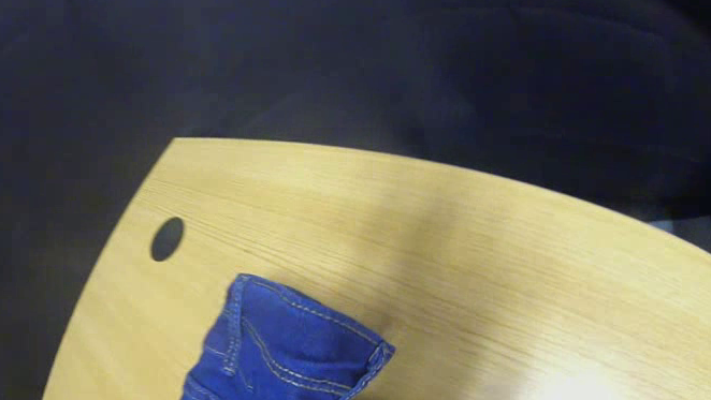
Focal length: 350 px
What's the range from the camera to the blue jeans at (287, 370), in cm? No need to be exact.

about 13 cm

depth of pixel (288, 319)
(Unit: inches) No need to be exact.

about 6 in

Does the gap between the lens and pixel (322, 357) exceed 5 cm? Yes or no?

yes

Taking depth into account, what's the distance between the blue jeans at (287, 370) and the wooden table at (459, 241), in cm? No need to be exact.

about 14 cm

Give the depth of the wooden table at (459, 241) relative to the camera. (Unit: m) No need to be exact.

about 0.22 m

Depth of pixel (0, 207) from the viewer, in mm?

about 207 mm

